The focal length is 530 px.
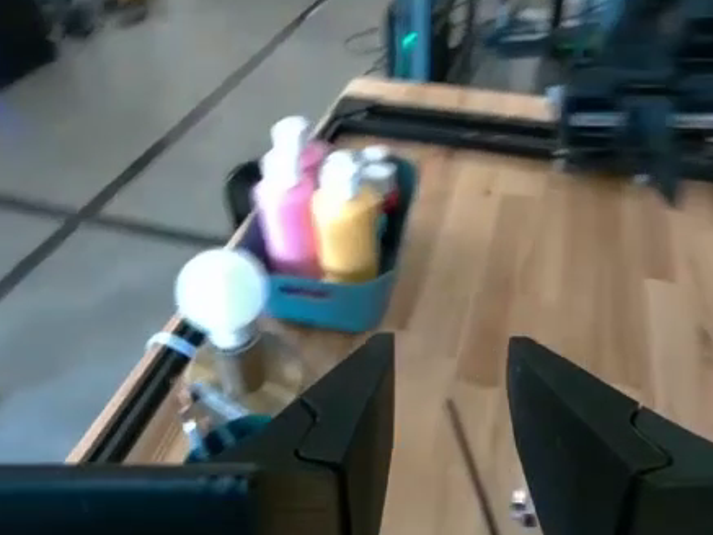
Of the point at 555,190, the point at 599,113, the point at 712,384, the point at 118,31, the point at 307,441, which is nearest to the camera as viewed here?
the point at 307,441

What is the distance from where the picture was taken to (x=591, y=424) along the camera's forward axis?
0.216ft

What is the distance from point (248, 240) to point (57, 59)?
11.362 feet

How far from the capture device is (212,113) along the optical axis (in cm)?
271.7

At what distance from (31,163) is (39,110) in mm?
527

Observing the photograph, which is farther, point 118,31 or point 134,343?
point 118,31

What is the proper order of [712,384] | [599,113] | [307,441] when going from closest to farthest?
[307,441], [599,113], [712,384]

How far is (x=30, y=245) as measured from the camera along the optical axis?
2.040 metres

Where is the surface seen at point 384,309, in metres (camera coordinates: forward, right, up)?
(0.497, 0.027, -0.039)

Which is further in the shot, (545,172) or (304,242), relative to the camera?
(545,172)

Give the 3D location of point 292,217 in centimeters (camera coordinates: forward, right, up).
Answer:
(44.5, -5.1, 4.1)

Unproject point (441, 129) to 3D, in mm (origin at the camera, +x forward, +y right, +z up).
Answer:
(744, 121, 195)

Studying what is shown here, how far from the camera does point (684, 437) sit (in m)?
0.061

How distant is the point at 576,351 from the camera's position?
0.469m

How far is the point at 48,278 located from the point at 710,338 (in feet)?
6.547

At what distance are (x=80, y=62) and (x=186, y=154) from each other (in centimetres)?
134.8

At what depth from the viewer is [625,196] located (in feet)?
2.072

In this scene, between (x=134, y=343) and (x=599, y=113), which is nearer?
(x=599, y=113)

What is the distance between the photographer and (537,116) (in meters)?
0.768

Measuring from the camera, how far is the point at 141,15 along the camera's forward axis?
3.787 metres

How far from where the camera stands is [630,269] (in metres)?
0.539

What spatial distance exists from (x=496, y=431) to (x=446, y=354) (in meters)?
0.086

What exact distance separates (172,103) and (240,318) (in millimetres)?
2730
